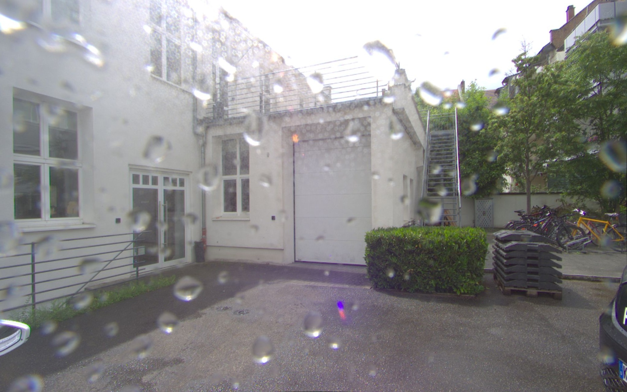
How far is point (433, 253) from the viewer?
5.37 metres

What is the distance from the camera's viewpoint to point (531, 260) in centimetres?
517

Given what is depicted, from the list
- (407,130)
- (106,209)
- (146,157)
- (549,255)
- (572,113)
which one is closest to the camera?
(549,255)

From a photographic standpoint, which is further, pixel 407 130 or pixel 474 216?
pixel 474 216

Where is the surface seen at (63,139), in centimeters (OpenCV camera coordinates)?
(-635, -151, 813)

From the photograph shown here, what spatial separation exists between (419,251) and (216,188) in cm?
657

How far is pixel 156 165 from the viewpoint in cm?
831

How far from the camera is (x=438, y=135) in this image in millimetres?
14697

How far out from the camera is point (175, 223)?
10.1 m

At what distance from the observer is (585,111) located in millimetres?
11300

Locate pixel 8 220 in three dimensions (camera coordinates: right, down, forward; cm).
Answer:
(-522, 31, 547)

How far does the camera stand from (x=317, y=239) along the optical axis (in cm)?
910

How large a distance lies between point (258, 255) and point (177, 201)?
313 cm

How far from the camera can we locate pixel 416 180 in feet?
41.1

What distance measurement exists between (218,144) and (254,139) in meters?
1.51

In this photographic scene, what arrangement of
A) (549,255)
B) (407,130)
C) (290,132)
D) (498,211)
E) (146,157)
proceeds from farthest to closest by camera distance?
(498,211) > (407,130) > (290,132) > (146,157) > (549,255)

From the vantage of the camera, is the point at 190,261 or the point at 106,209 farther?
the point at 190,261

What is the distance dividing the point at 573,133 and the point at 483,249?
10933 millimetres

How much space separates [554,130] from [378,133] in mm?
7366

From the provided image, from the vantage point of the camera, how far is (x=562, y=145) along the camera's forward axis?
12274 mm

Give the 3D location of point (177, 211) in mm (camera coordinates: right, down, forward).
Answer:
(-4199, 270, 9880)

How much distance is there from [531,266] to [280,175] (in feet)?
19.5

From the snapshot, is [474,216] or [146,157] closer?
[146,157]
